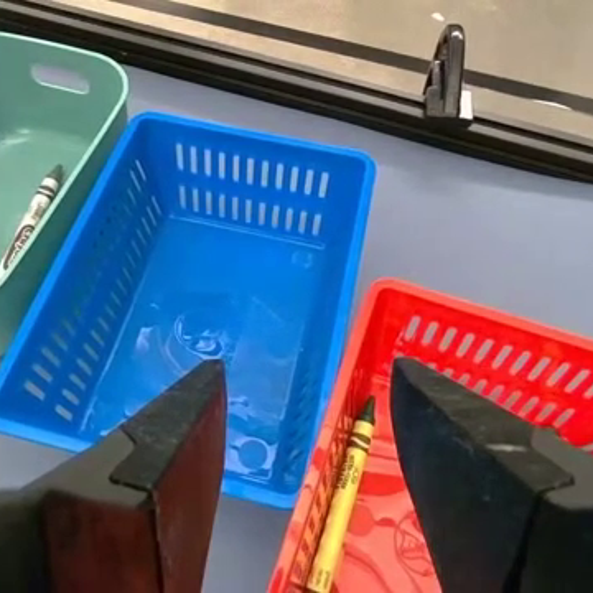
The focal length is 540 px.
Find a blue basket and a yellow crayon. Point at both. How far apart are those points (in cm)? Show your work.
Blue basket: pixel (216, 282), depth ≈ 26.5 cm
Yellow crayon: pixel (340, 493), depth ≈ 20.8 cm
Offset across the image ≈ 9.9 cm
Depth offset = 26.5 - 20.8 = 5.7 cm
Total distance = √(offset across the image² + depth offset²) = √(9.9² + 5.7²) = 11.4 cm
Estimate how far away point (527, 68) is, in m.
1.685
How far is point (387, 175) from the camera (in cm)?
30.4
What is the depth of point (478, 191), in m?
0.299
